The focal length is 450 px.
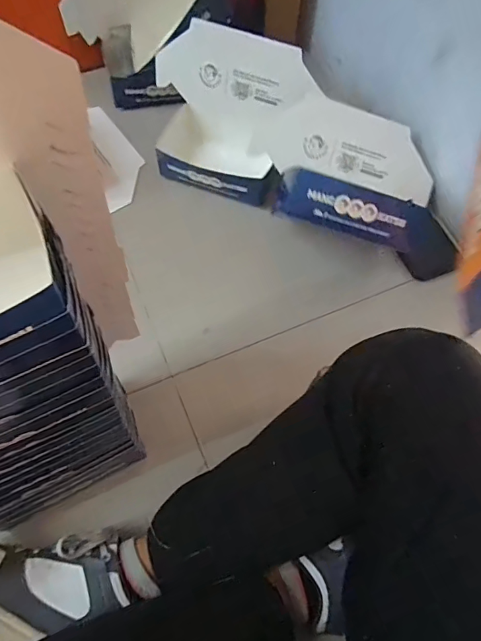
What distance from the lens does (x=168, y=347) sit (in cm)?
61.7

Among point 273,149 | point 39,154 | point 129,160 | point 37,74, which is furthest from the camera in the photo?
point 129,160

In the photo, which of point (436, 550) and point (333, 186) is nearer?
point (436, 550)

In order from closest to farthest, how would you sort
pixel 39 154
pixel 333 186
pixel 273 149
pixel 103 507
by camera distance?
pixel 39 154, pixel 103 507, pixel 333 186, pixel 273 149

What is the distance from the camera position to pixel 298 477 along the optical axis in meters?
0.458

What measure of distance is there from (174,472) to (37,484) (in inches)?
6.28

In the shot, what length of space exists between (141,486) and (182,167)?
470 millimetres

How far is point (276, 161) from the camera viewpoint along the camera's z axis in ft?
2.285

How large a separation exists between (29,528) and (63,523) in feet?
0.112

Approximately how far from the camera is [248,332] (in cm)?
61.9

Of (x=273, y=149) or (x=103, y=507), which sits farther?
(x=273, y=149)

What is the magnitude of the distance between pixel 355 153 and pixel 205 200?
238mm

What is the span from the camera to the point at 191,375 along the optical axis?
60.0 centimetres

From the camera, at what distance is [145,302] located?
2.135 feet

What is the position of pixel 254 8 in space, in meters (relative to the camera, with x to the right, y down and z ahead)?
(0.027, -0.584, 0.841)

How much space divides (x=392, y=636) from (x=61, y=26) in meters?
0.992

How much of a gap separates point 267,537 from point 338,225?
37.5 centimetres

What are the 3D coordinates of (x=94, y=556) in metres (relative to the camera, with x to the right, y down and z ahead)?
(-0.145, 0.234, 0.447)

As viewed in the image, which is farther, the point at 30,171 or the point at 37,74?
the point at 30,171

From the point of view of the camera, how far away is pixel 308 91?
2.156 ft

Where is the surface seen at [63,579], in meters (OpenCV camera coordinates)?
(-0.169, 0.248, 0.429)

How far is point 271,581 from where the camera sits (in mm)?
445

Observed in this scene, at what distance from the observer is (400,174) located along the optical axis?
0.685 m
